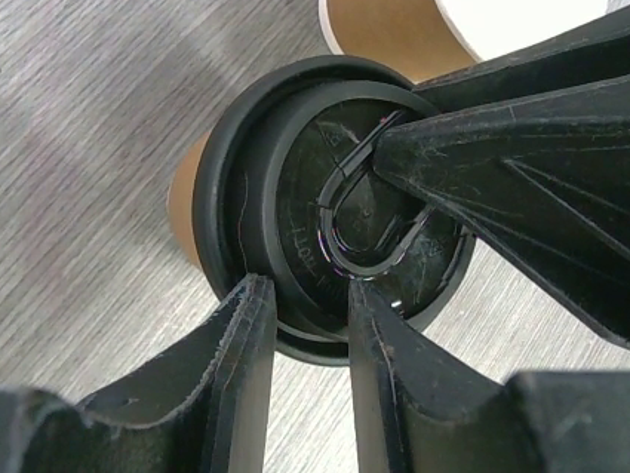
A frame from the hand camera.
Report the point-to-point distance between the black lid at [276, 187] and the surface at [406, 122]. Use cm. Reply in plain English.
roughly 4.4 cm
